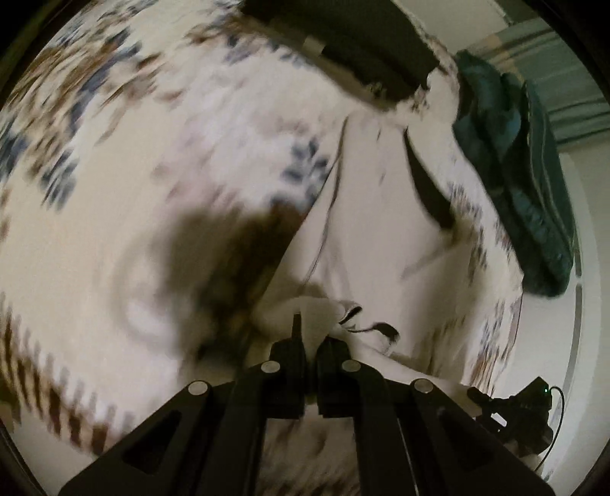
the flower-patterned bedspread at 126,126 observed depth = 161 mm
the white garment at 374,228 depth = 288 mm
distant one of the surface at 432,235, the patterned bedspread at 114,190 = The surface at 432,235
